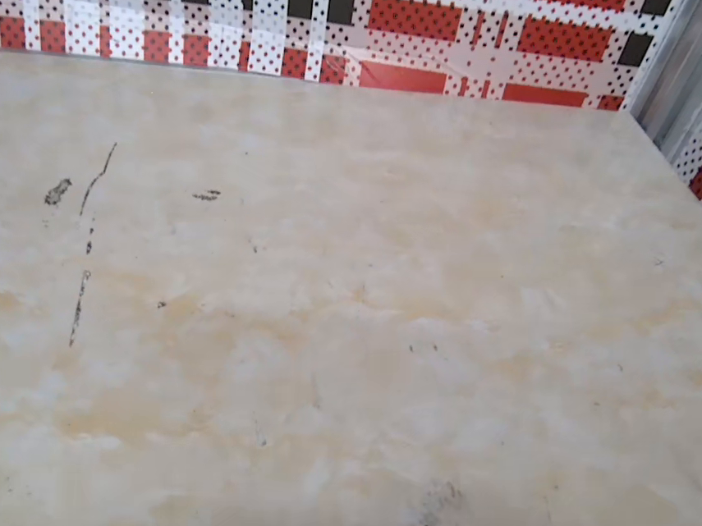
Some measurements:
What is the distance between pixel (x=118, y=189) and pixel (x=488, y=336), measured point to point? (in inches) Reply in plain English.

Taking depth into account, pixel (x=118, y=189) and pixel (x=488, y=336) are 8.0 inches apart.

More than 9.9 inches between the camera and pixel (x=497, y=68)? Answer yes or no.

Yes

Work out which of pixel (x=118, y=189) and pixel (x=589, y=62) is closer to the camera. Reply in plain English.

Between pixel (x=118, y=189) and pixel (x=589, y=62), the lens is nearest to pixel (x=118, y=189).

How far back from the lens is pixel (x=45, y=307)? (in inches) Reply in plain English.

Pixel (x=45, y=307) has a depth from the camera of 8.8 inches.

Compute the norm of the vector from pixel (x=70, y=23) to pixel (x=45, y=307). (in inches) Reply in plain English.

The real-world distance between pixel (x=70, y=23) and pixel (x=45, y=307) is approximately 10.6 inches.

Give me the depth of pixel (x=488, y=336). (in inches) Reply in plain English.

Relative to the camera, pixel (x=488, y=336) sits at a depth of 10.3 inches.

How much distance separates the camera from pixel (x=119, y=493)? (in inches) Reply in plain English.

From the viewpoint of this photo, pixel (x=119, y=493) is 6.8 inches away.

depth from camera for pixel (x=70, y=23)
(in inches) Reply in plain English.

The distance between the lens and pixel (x=70, y=23) is 16.0 inches.

